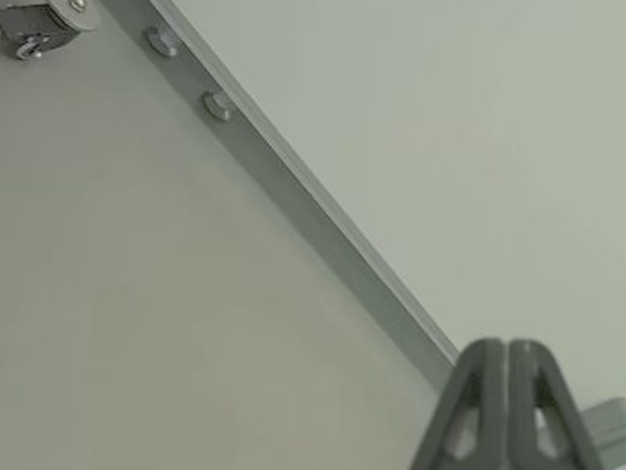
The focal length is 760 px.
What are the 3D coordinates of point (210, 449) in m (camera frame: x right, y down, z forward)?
(-0.090, 0.194, 0.699)

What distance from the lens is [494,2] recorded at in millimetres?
732

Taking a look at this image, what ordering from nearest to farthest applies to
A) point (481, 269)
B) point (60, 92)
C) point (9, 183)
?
point (9, 183) → point (60, 92) → point (481, 269)

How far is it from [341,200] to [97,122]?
0.862 ft

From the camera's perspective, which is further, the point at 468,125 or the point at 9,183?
the point at 468,125

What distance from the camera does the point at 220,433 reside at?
71.3 cm

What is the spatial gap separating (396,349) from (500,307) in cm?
16.3

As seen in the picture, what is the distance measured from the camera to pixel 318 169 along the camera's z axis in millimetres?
884

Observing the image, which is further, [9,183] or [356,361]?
[356,361]

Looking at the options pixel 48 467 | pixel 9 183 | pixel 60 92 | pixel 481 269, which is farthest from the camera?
pixel 481 269

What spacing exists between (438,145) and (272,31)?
203 mm

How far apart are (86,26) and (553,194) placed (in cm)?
47.8

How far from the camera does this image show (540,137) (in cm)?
78.0

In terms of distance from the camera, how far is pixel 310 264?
0.943 m

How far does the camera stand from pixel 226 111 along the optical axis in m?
0.924

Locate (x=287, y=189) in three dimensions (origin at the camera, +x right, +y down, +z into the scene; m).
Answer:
(-0.026, -0.053, 0.948)

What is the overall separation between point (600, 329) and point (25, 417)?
2.042ft

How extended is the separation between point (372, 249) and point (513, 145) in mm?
217

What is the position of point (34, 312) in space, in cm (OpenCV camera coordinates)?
(-21.4, 6.3, 64.7)

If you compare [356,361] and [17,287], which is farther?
[356,361]

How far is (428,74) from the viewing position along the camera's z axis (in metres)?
0.787

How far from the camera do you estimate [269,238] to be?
2.979ft

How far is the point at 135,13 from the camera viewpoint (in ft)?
2.942
